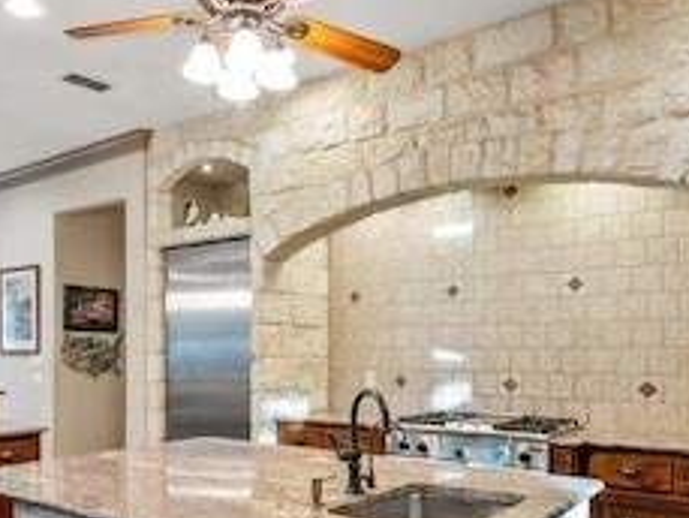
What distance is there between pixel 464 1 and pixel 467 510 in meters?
2.40

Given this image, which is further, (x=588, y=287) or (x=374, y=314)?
(x=374, y=314)

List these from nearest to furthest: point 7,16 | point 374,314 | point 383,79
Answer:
point 7,16 < point 383,79 < point 374,314

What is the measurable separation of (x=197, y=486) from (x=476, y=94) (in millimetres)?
2512

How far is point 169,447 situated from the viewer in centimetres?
306

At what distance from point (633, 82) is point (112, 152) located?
3683 mm

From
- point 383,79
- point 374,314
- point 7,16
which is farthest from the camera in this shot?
point 374,314

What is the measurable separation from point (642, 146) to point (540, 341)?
4.84 feet

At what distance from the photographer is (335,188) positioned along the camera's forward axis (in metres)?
4.31

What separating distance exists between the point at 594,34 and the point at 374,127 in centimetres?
120

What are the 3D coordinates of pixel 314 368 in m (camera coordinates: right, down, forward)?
(-0.24, 0.78, 5.05)

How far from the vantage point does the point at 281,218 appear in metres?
4.54

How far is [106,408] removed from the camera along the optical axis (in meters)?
6.40

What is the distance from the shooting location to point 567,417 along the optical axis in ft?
14.1

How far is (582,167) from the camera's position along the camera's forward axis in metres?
3.52

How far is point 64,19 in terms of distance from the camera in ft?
11.7

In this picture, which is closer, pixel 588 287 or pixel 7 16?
pixel 7 16

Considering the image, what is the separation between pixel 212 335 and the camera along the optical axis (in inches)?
193

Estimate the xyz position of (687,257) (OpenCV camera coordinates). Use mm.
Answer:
(1760, 23, 4052)

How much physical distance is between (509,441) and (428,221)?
1.73 m

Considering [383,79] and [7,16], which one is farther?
[383,79]

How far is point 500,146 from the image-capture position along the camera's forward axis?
3733 millimetres

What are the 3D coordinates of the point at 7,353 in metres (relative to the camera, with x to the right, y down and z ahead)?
(-3.05, 0.87, 6.32)
